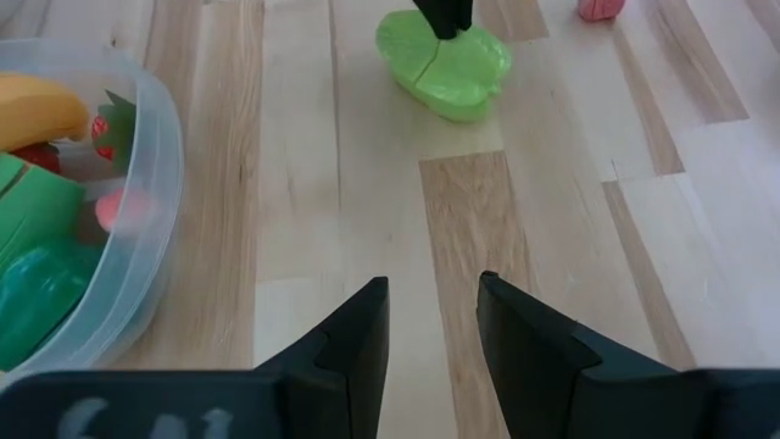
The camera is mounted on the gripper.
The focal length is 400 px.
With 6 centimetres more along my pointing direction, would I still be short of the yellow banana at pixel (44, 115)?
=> yes
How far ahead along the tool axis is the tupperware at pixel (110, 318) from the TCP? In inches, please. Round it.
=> approximately 1 inch
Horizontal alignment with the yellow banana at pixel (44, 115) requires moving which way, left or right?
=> left
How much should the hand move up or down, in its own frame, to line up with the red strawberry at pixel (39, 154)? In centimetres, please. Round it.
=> 2 centimetres up
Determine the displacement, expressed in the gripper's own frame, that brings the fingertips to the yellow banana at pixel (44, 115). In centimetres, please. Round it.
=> 18 centimetres to the left / 4 centimetres up / 9 centimetres forward
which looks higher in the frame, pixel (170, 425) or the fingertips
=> the fingertips
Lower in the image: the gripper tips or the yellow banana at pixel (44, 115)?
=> the gripper tips
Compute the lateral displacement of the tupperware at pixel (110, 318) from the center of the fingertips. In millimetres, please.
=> 117 millimetres to the left
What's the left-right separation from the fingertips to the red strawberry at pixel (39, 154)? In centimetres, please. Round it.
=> 19 centimetres to the left
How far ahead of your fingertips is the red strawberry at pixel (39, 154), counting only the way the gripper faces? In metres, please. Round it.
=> approximately 0.10 metres
